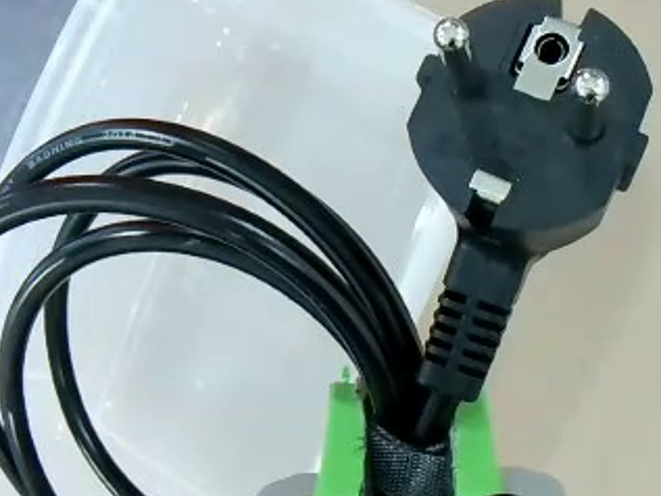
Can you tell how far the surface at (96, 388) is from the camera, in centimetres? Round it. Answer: Around 45 cm.
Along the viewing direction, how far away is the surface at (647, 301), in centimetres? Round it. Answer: Around 38 cm.
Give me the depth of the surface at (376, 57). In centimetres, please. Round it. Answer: Around 35 cm.
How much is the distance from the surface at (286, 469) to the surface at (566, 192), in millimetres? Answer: Around 351 mm.
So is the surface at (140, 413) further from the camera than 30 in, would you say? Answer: No.
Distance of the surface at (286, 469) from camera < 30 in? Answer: Yes.
